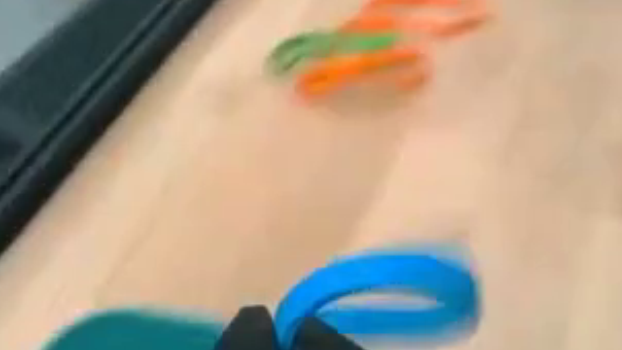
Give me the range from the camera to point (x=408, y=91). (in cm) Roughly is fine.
38

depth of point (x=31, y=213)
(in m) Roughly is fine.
0.33

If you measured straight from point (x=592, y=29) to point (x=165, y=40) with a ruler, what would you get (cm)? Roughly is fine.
24

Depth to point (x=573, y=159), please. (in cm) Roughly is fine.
34

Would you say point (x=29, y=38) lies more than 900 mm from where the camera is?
yes

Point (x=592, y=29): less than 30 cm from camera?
no

